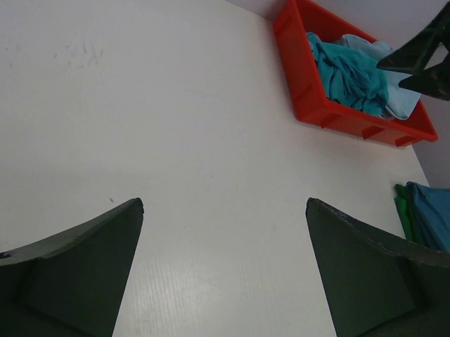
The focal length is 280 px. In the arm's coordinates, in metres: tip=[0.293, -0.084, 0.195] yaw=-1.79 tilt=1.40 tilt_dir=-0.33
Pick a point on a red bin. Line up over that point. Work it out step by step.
Red bin: pixel (304, 83)
Going straight down, the gripper lands at: (132, 260)
Offset right in the image ≈ 0.251 m
Offset up in the image ≈ 0.331 m
Image right, in the arm's axes = (cos(yaw), sin(yaw)) = (cos(-1.79), sin(-1.79)) = (-0.217, -0.976)
Image up, in the arm's axes = (-sin(yaw), cos(yaw)) = (0.976, -0.217)
Move = offset right * image right + offset up * image up = 0.251 * (-0.217, -0.976) + 0.331 * (0.976, -0.217) = (0.269, -0.317) m
Goal = tip + move = (0.293, -0.084) + (0.269, -0.317) = (0.562, -0.401) m
Distance to move = sqrt(0.269^2 + (-0.317)^2) = 0.416 m
Lined up to begin with (within 0.02 m)? 0.416 >= 0.02, so no
